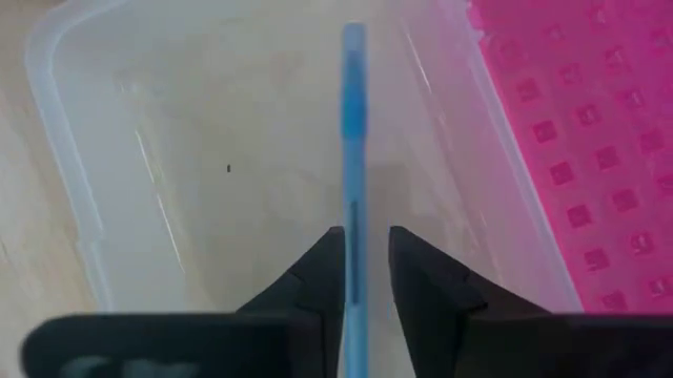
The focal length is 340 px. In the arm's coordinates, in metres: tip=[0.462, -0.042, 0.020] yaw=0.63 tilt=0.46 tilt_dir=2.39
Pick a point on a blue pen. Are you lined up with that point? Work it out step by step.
Blue pen: pixel (353, 125)
Spot straight below the gripper: (369, 239)
Error right in the image ≈ -0.005 m
Error up in the image ≈ 0.044 m
Image right, in the arm's axes = (cos(yaw), sin(yaw)) = (cos(0.63), sin(0.63)) = (0.808, 0.589)
Image up, in the arm's axes = (-sin(yaw), cos(yaw)) = (-0.589, 0.808)
Move = error right * image right + error up * image up = -0.005 * (0.808, 0.589) + 0.044 * (-0.589, 0.808) = (-0.030, 0.033) m
Goal = tip + move = (0.462, -0.042) + (-0.030, 0.033) = (0.432, -0.009) m
Length of the move = sqrt((-0.030)^2 + 0.033^2) = 0.045 m
Lined up (within 0.02 m)? 0.045 >= 0.02, so no
